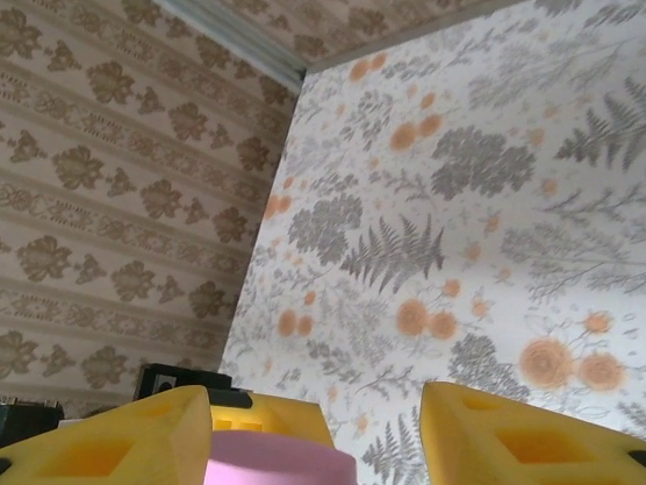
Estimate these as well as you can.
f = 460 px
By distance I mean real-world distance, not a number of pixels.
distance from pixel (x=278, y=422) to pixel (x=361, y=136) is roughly 21.4 inches
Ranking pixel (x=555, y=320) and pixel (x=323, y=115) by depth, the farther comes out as pixel (x=323, y=115).
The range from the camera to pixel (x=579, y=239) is 15.8 inches.
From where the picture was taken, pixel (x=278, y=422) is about 6.6 inches away.
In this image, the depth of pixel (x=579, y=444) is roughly 2.6 inches.
